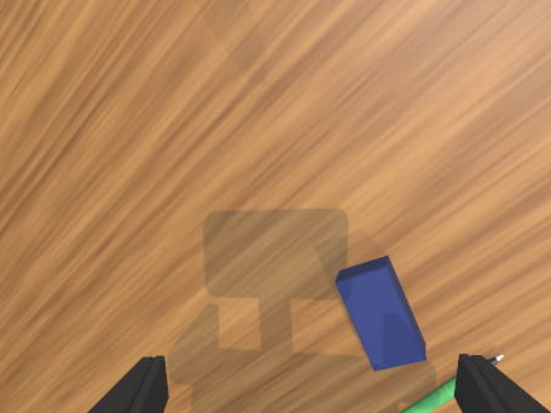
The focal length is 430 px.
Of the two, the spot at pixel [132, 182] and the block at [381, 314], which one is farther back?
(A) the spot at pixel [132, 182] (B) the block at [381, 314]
A
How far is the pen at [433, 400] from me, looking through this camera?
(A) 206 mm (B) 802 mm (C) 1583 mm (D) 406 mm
A
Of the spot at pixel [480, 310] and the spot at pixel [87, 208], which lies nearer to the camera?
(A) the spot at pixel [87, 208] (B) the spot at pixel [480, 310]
B
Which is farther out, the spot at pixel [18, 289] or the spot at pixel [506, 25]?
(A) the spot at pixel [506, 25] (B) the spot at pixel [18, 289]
B
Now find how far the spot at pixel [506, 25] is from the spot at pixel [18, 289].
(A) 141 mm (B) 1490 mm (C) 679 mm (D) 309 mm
D
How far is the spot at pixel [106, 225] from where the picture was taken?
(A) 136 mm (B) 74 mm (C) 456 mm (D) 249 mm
D
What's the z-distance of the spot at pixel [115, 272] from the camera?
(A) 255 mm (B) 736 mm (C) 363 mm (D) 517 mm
A
